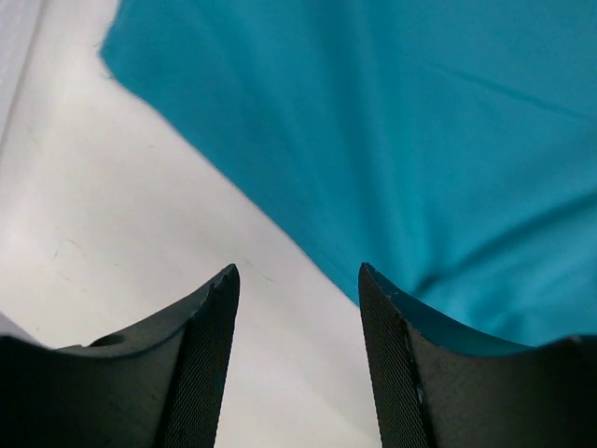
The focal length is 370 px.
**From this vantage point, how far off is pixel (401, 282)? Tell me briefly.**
Approximately 236 millimeters.

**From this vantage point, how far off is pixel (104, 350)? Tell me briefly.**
Approximately 63 millimeters.

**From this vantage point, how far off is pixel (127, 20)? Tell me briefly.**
Approximately 204 millimeters.

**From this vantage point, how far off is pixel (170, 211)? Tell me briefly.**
Approximately 252 millimeters.

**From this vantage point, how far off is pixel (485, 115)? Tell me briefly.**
Approximately 179 millimeters.

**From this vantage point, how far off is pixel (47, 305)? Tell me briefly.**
Approximately 329 millimeters.

